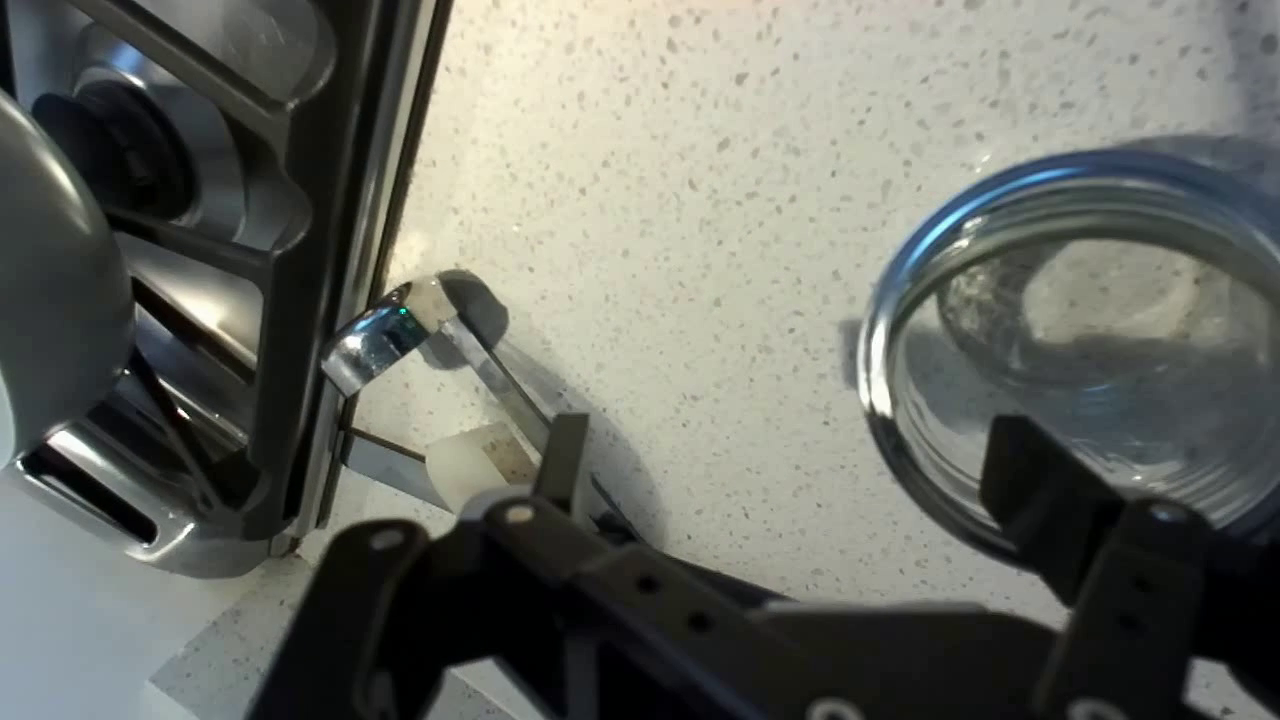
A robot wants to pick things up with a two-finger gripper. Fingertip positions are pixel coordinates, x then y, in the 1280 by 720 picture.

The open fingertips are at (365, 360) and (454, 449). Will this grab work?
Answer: No

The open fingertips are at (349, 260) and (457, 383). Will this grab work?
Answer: Yes

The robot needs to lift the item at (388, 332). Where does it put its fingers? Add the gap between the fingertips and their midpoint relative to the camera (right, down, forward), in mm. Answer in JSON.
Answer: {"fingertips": [[368, 277], [443, 363]], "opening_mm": 43, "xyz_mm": [-93, -16, 287]}

